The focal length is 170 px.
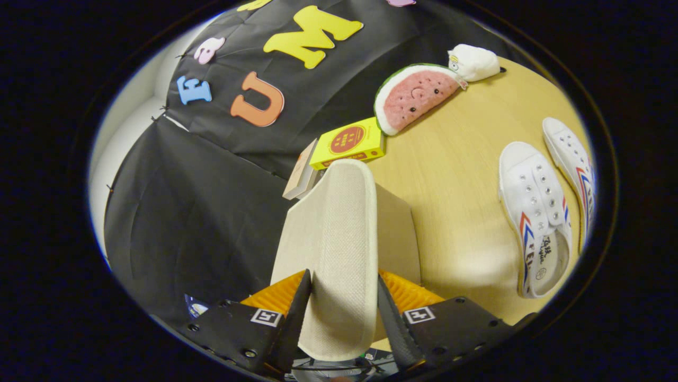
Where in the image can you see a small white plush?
(471, 62)

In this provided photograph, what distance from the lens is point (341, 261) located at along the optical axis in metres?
0.123

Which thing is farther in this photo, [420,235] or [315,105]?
[315,105]

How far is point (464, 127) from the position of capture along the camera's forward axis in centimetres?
27.6

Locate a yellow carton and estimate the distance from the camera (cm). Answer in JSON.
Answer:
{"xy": [349, 143], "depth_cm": 50.8}

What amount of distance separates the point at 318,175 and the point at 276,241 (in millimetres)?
627

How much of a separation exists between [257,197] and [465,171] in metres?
1.033

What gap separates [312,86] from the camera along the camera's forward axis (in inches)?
23.78

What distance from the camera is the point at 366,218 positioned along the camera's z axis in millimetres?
139

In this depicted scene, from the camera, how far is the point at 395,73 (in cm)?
33.4

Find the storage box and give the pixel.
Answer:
(397,233)

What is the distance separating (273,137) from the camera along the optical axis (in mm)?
867

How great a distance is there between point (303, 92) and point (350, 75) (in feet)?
0.773

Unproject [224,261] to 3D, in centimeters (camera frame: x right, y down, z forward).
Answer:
(-71.3, 45.9, 75.2)

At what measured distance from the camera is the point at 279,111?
0.727m

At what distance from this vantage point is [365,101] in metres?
0.634

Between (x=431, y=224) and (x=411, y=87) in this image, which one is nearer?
(x=431, y=224)

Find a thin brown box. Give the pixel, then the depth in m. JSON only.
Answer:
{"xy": [299, 173], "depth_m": 0.610}

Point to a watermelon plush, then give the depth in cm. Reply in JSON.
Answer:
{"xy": [413, 95], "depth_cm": 33.3}

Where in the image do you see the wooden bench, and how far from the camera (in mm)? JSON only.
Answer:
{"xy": [456, 175], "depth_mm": 263}

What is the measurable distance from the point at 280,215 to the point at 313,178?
21.80 inches

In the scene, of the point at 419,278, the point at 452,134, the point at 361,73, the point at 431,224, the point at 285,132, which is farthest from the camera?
the point at 285,132

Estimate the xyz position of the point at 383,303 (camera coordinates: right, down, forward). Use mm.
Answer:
(26, 83, 88)
